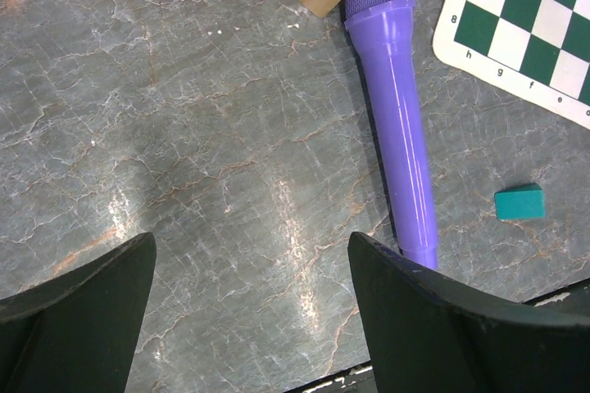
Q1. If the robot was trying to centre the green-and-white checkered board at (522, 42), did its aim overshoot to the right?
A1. No

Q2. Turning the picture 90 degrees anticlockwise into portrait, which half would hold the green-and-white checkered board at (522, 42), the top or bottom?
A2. Top

